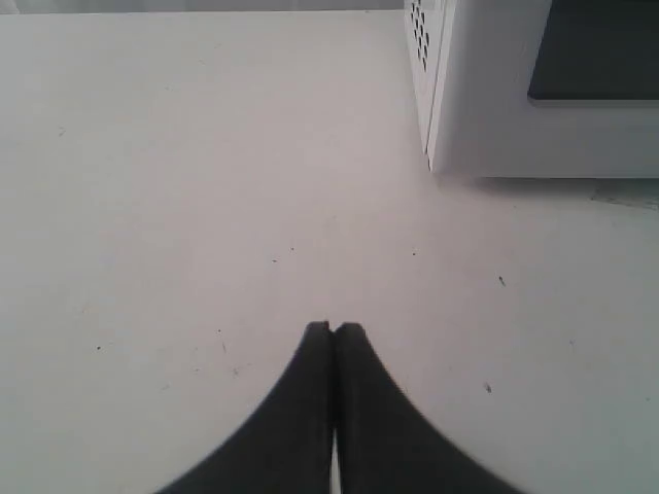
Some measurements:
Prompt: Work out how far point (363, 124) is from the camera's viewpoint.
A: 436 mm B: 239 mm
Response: A

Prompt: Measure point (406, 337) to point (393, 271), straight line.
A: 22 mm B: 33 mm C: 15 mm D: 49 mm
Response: D

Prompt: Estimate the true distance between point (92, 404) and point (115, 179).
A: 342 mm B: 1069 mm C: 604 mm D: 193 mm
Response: D

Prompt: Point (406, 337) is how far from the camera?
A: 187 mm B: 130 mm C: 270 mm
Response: C

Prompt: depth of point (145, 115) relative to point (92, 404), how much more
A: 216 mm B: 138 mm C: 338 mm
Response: A

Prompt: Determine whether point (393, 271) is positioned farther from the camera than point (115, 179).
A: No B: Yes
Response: A

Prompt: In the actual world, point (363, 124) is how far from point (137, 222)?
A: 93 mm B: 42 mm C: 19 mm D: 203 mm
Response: D

